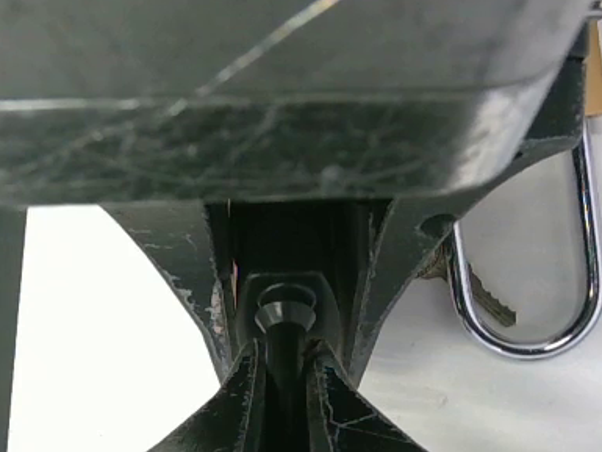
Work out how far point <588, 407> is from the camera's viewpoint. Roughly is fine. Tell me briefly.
Around 19 centimetres.
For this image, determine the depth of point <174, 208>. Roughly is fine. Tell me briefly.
Maybe 11 centimetres.
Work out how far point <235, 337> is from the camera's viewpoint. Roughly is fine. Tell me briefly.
Estimated at 15 centimetres.
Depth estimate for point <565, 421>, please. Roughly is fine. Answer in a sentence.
The camera is 19 centimetres from point <565, 421>.
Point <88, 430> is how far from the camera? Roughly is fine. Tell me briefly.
Estimated at 21 centimetres.
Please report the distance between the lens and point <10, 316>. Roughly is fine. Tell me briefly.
23 centimetres.
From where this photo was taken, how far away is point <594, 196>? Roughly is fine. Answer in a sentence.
The camera is 19 centimetres from point <594, 196>.
